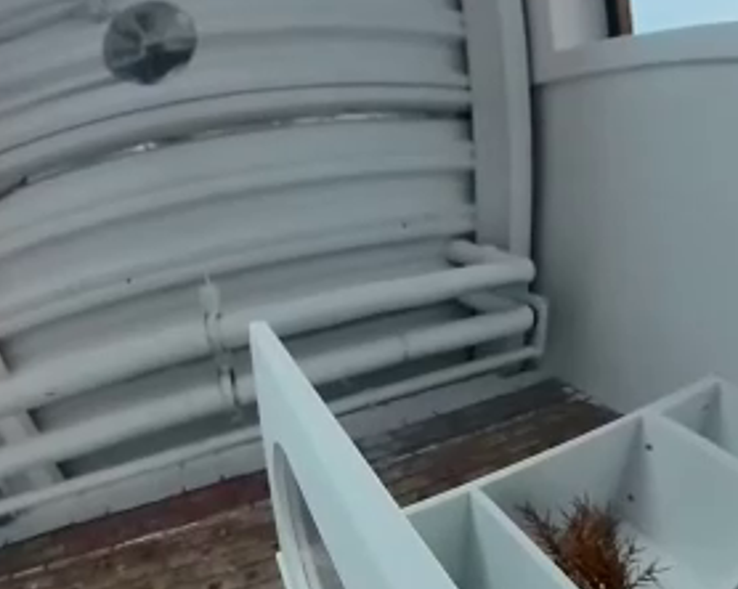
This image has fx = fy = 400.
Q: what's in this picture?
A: a tilted view of a pale ridged wall with pipes running along it above a brownish floor, with a light-coloured shelf unit holding a spiky reddish-brown plant-like thing in front.
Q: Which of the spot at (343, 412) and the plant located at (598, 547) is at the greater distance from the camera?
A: the spot at (343, 412)
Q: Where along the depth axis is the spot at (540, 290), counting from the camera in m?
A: 1.54 m
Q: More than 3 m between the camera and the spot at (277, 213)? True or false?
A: false
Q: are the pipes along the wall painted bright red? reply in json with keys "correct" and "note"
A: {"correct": false, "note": "the pipes along the wall are a pale grey-white, not bright red"}
